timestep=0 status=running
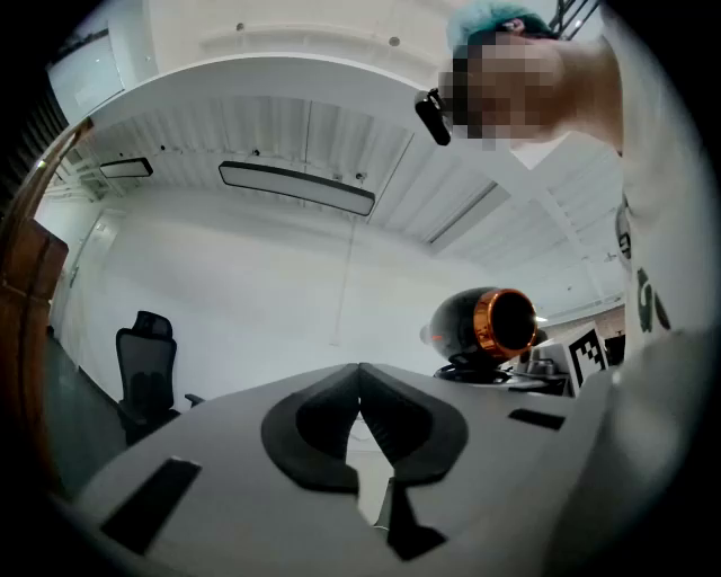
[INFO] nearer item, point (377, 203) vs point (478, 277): point (377, 203)
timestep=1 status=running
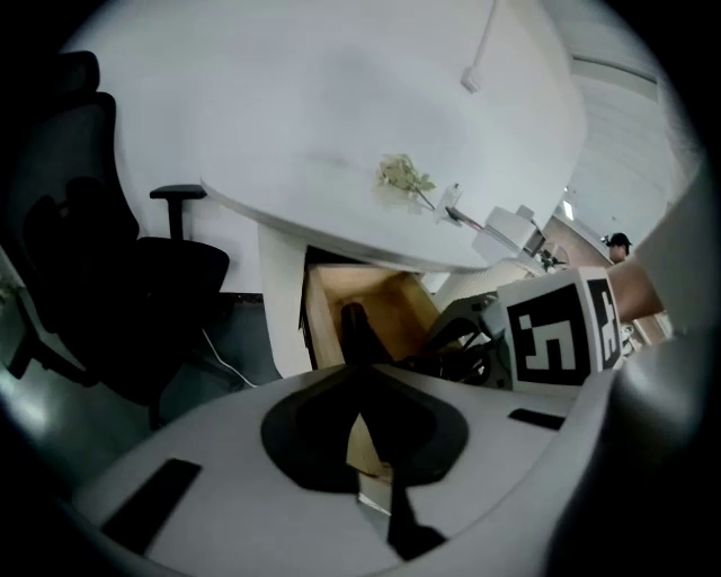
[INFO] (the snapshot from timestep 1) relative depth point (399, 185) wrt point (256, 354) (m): -0.40
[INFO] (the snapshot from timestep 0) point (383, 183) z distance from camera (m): 1.35
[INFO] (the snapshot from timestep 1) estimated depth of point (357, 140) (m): 0.51
